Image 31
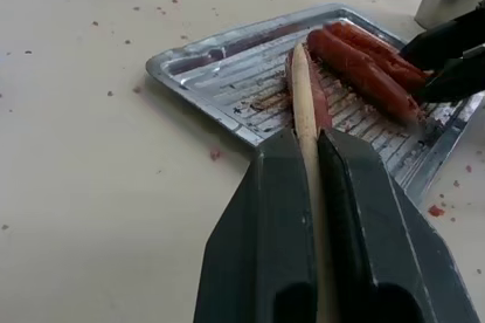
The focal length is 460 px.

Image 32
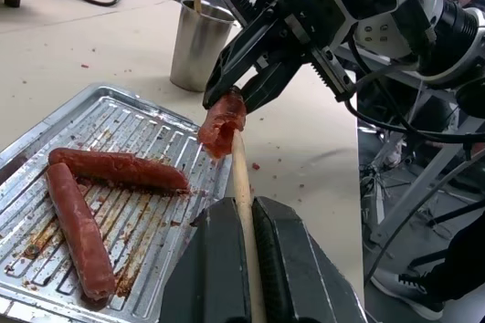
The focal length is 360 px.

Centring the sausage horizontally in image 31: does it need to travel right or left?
left
